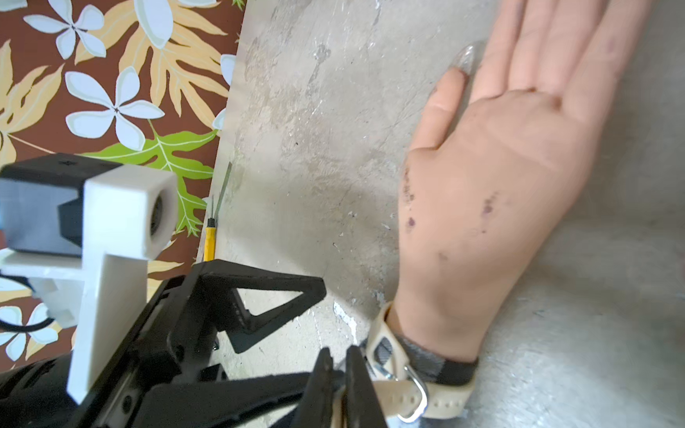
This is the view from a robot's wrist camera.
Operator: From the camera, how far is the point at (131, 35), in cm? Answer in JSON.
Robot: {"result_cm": 48}
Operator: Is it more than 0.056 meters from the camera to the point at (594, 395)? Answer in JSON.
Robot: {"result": true}
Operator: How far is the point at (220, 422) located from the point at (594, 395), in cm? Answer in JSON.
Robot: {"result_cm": 15}
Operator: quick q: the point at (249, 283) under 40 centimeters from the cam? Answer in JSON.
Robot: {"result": true}
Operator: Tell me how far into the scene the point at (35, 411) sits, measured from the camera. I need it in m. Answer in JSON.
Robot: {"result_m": 0.12}
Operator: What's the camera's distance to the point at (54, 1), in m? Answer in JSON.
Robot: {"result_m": 0.42}
